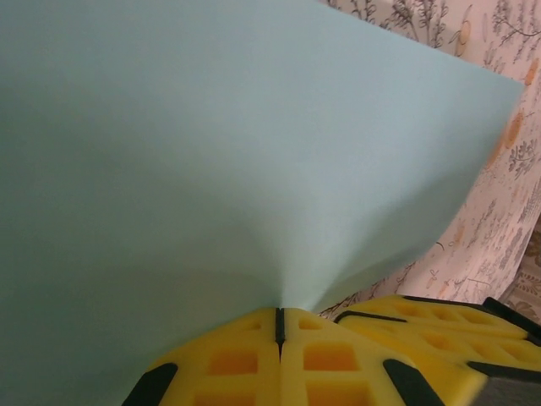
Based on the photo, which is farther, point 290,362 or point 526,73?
point 526,73

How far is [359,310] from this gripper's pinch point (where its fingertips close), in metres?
0.031

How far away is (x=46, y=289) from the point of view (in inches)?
2.37

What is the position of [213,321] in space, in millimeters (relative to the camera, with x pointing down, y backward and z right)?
(30, -83, -15)

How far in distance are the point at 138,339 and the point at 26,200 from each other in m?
0.036

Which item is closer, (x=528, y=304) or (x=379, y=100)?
(x=379, y=100)

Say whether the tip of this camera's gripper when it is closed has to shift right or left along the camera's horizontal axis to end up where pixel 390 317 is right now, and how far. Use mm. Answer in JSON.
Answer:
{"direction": "right", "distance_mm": 36}

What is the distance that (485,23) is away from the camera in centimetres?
14.8

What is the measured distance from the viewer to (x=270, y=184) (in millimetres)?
86

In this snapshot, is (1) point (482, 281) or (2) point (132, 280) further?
(1) point (482, 281)

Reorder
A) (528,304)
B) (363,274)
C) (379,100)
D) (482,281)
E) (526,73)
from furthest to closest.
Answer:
(528,304)
(482,281)
(526,73)
(363,274)
(379,100)

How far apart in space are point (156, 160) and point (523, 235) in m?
0.529

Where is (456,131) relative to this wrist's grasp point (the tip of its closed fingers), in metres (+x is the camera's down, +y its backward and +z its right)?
(-0.064, -0.042, 0.074)

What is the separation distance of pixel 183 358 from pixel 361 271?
0.094 m

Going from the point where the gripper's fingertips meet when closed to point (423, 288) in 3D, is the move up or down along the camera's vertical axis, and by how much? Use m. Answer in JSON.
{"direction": "down", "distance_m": 0.022}

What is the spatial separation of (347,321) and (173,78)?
0.083 metres

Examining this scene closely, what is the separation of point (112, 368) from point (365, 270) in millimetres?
106

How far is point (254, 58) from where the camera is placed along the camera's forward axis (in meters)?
0.074

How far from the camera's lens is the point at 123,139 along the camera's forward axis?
0.201 ft

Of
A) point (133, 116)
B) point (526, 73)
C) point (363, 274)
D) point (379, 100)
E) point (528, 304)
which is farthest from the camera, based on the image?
point (528, 304)

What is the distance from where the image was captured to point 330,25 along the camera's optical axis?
85 millimetres

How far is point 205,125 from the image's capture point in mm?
71

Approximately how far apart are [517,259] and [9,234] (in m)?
0.602

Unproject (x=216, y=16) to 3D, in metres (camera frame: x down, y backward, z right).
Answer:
(-0.038, -0.066, -0.011)

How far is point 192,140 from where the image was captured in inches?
2.76

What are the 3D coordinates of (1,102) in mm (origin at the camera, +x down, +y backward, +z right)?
(-15, -48, -40)

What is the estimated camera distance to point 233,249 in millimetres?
81
